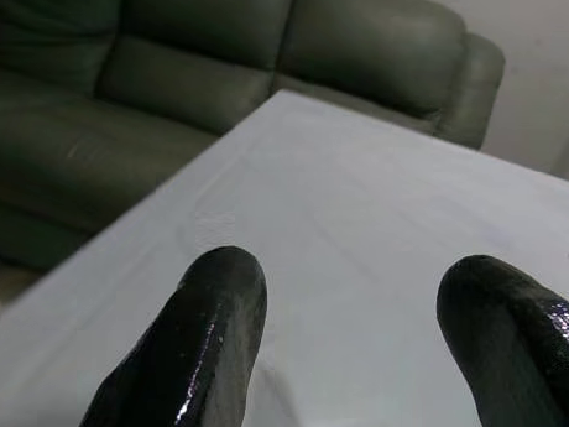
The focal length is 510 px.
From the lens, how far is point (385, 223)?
1.424 ft

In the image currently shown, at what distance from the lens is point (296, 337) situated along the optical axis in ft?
0.846

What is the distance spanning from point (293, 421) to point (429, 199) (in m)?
0.369

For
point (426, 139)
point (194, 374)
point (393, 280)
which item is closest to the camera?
point (194, 374)

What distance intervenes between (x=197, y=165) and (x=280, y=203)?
0.266ft

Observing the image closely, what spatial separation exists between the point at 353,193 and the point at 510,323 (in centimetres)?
40.7

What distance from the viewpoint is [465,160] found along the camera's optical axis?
0.776 meters

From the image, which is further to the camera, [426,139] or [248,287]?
[426,139]

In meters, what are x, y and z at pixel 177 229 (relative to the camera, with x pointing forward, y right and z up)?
(0.325, -0.067, -0.010)

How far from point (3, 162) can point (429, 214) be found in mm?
912

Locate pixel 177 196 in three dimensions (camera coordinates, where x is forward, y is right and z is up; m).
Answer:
(0.370, -0.076, 0.012)

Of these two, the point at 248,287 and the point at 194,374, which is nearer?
the point at 194,374

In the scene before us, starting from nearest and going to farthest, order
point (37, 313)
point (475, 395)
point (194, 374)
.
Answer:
point (194, 374), point (475, 395), point (37, 313)

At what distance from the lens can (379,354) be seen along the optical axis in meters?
0.262

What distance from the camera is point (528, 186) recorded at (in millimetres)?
746

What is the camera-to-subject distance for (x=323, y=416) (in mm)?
214

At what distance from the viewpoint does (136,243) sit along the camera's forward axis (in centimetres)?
29.7

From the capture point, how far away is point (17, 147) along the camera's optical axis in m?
1.056

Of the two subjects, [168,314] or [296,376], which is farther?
[296,376]

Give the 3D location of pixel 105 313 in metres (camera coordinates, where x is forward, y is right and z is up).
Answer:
(0.236, -0.082, -0.046)

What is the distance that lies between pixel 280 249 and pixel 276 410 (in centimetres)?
14.2

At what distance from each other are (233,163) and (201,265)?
37.4 cm

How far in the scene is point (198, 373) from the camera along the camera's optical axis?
0.063 metres
